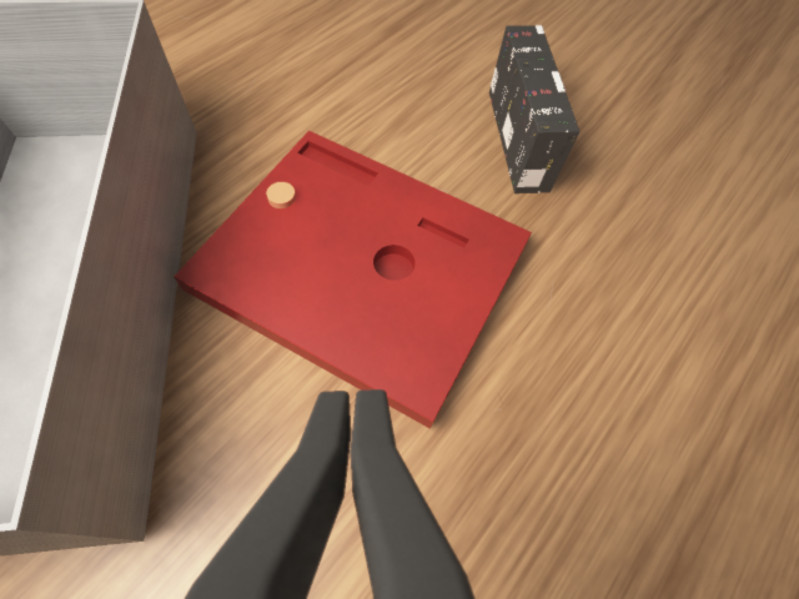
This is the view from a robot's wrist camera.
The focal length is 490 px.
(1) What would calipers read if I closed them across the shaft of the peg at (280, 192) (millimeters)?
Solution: 20 mm.
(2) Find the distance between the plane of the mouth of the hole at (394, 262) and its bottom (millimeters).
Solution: 12 mm.
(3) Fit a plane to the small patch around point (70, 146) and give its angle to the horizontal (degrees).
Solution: 0°.
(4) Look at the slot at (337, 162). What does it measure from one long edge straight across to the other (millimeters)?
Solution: 16 mm.
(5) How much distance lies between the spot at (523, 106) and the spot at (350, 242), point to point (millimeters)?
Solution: 171 mm.
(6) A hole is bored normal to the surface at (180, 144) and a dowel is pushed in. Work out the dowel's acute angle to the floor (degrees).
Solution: 0°.
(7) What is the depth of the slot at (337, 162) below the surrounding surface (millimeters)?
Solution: 6 mm.
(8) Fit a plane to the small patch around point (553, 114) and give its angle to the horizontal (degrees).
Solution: 0°.
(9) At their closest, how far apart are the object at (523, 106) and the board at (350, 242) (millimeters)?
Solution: 44 mm.
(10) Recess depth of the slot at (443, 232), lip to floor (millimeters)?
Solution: 6 mm.
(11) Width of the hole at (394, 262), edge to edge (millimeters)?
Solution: 30 mm.
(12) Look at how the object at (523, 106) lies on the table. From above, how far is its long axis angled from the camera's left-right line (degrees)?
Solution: 85°.
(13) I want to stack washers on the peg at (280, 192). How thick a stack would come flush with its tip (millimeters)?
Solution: 6 mm.
